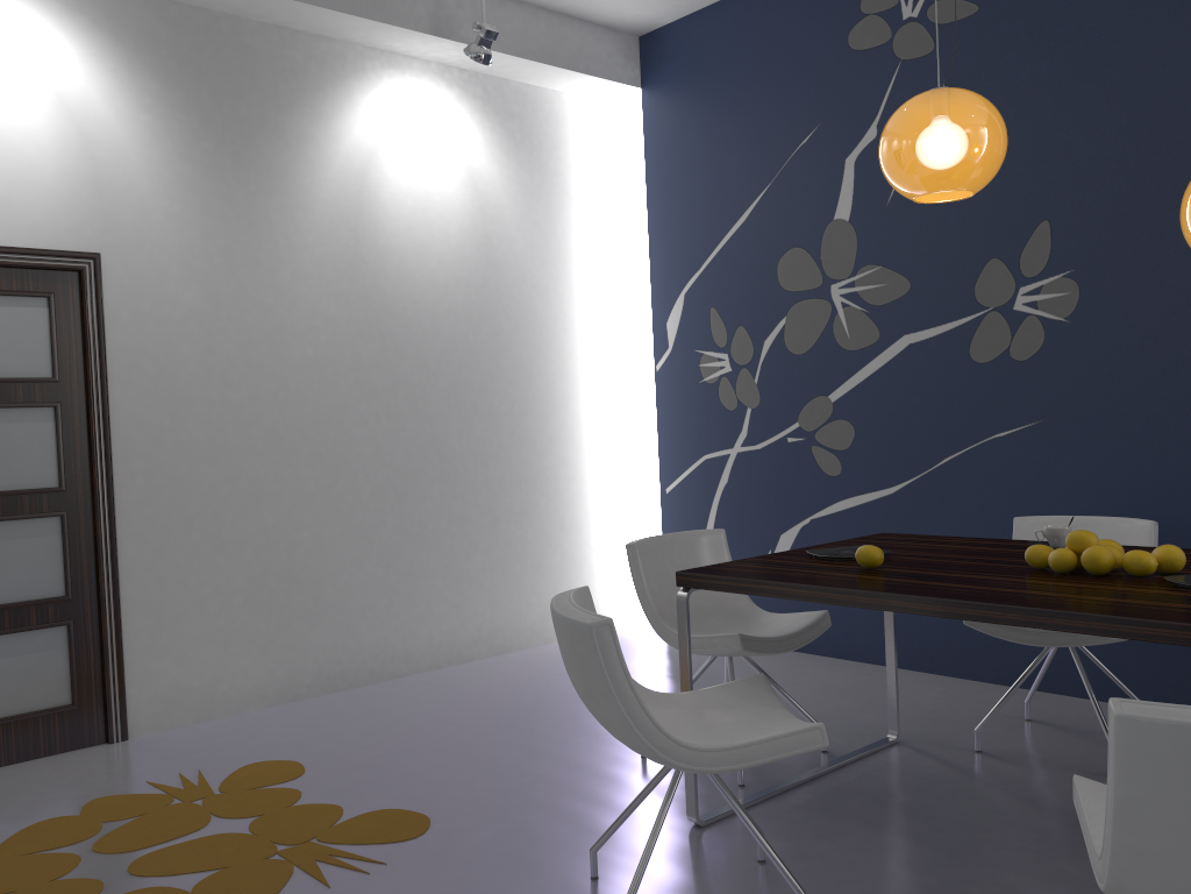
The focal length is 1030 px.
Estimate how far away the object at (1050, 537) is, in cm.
321.2
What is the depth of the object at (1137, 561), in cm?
264.6
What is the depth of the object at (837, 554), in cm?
328.6
